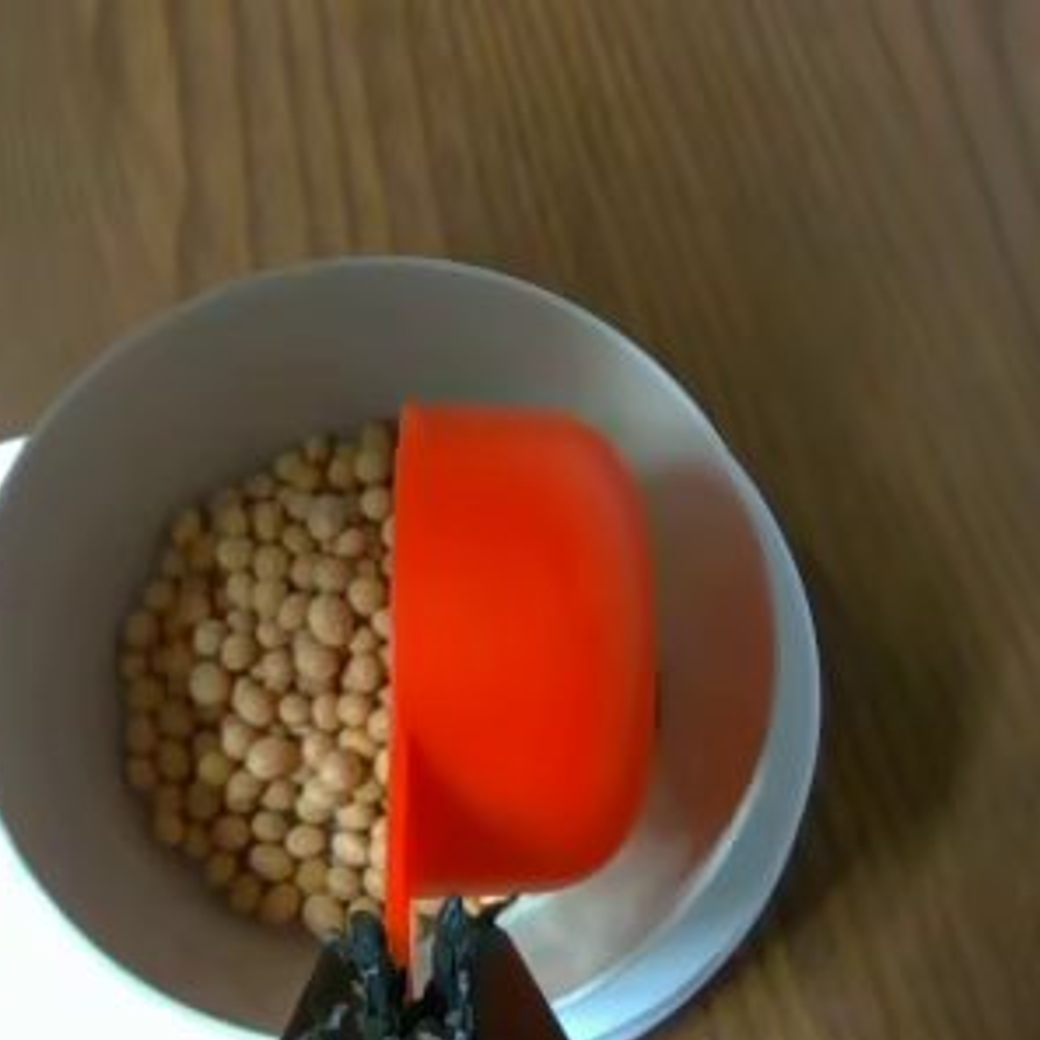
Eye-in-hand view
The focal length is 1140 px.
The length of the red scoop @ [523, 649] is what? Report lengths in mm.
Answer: 58 mm
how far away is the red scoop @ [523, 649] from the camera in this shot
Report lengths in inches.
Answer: 4.8 in
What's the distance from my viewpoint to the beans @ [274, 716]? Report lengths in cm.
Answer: 19.6 cm
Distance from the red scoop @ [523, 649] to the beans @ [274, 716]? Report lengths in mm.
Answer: 83 mm
